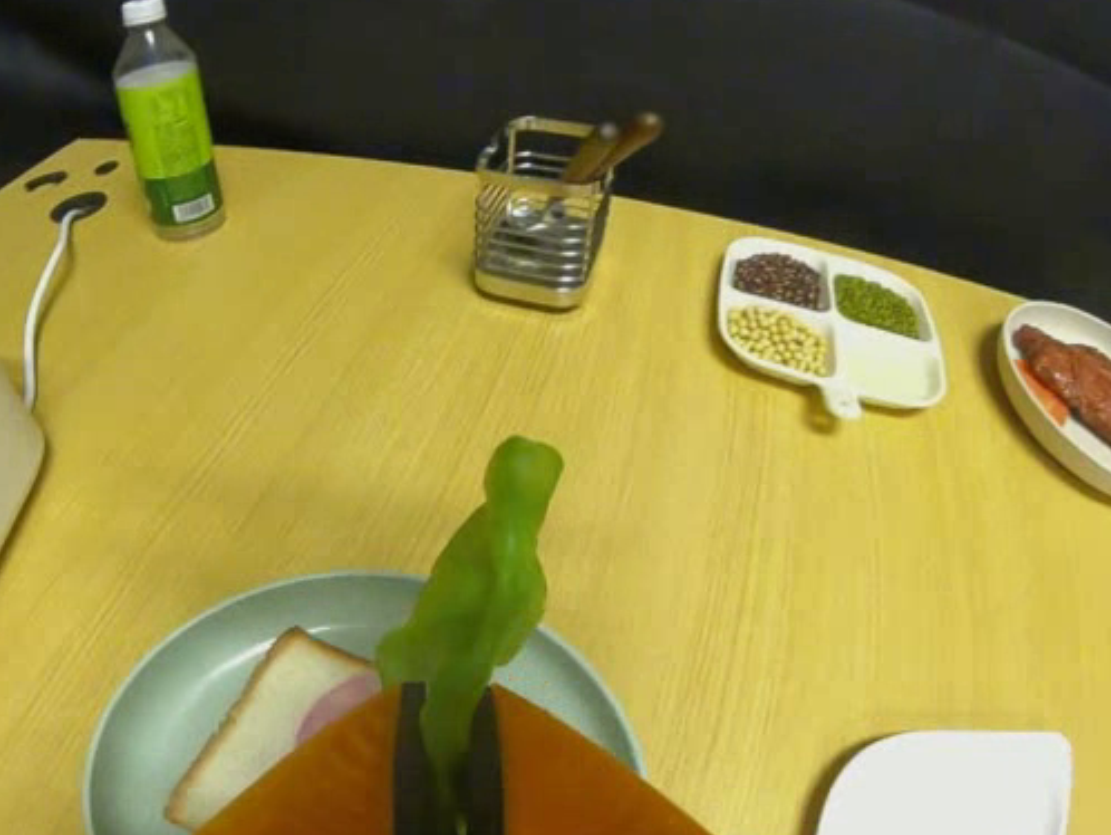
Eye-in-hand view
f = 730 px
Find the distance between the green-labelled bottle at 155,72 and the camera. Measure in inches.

17.2 in.

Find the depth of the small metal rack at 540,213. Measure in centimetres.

42.3 cm.

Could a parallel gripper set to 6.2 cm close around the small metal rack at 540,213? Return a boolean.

False

